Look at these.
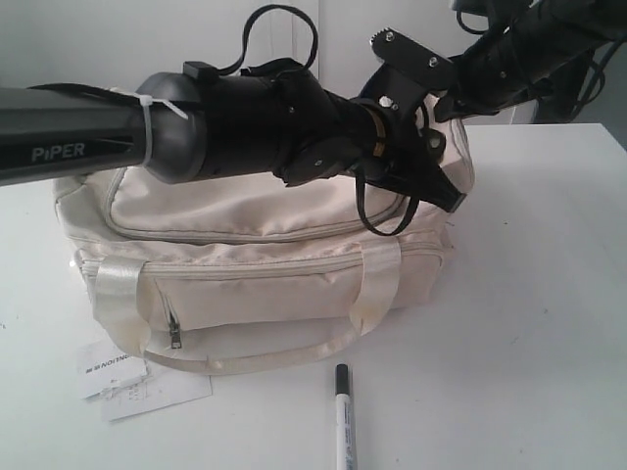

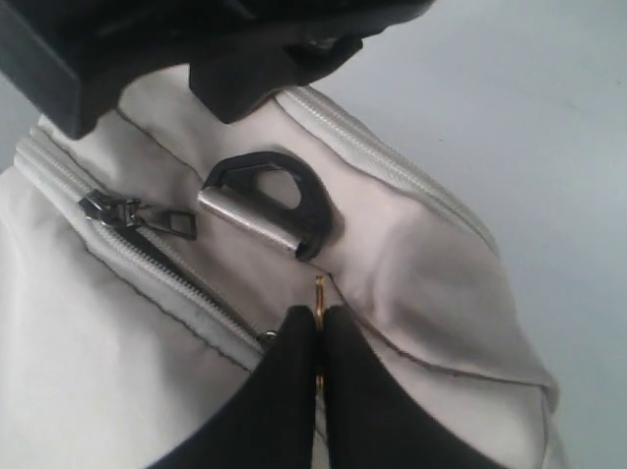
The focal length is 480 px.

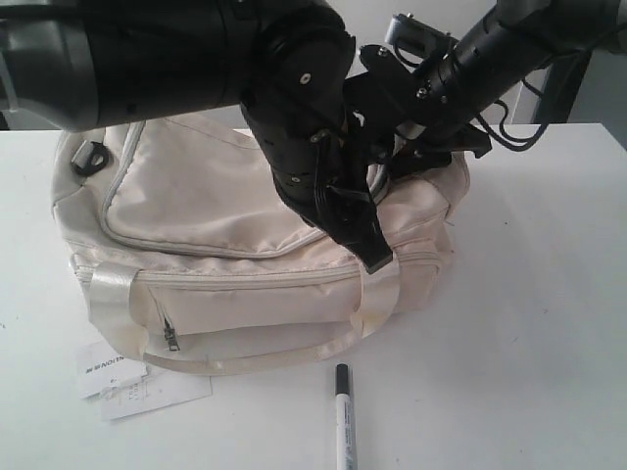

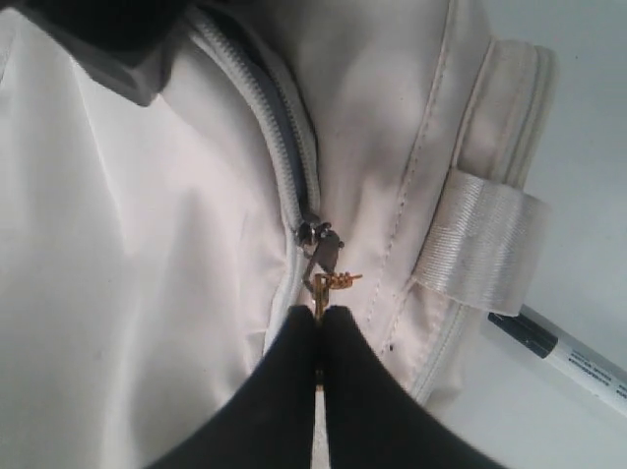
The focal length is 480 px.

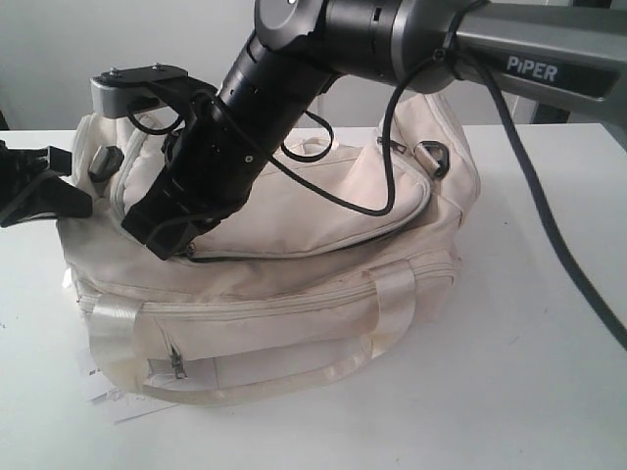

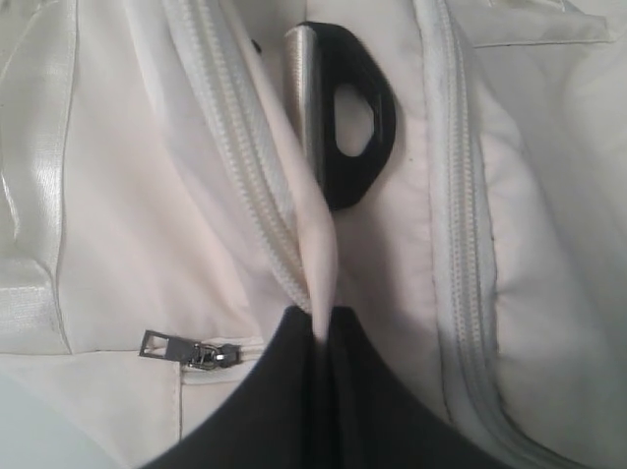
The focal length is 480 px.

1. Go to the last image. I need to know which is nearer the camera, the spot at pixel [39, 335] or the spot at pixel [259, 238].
the spot at pixel [259, 238]
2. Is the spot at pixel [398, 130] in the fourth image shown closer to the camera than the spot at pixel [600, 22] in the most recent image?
yes
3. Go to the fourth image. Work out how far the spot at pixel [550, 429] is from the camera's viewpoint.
0.274 meters
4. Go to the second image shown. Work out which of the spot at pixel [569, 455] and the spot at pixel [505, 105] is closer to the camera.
the spot at pixel [569, 455]
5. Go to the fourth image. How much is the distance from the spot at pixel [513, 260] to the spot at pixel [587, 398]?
0.134 meters
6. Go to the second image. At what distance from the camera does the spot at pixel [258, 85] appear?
0.143 meters
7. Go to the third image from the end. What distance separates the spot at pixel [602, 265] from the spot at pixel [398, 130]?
0.162 meters
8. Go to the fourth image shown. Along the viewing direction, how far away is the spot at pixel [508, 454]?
0.282 meters
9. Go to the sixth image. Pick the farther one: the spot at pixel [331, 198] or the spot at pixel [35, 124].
the spot at pixel [35, 124]
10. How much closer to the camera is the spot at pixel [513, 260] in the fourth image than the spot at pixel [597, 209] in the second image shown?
0.148 meters
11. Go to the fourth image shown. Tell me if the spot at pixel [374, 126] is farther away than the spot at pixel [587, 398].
no
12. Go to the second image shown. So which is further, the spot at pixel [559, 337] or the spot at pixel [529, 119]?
the spot at pixel [529, 119]
